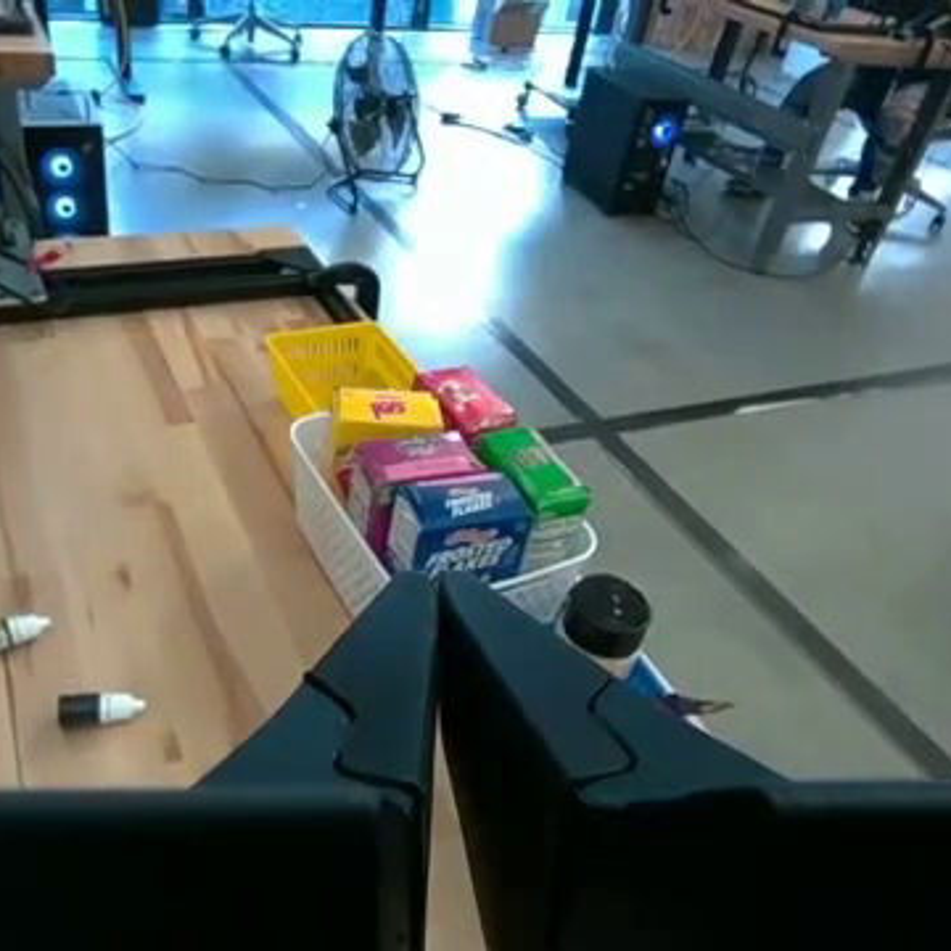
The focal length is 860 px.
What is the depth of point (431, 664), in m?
0.08
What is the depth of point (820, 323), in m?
2.97
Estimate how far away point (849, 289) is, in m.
3.22
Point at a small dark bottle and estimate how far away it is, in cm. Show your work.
Position in the image: (606, 611)
Endpoints: (570, 603), (643, 639)
Span in the image = sqrt((643 - 570)^2 + (639 - 603)^2) = 81 px
Real span: about 4.3 cm
Distance = focal length * real span / span in the image = 860 * 4.3 / 81 = 45.7 cm
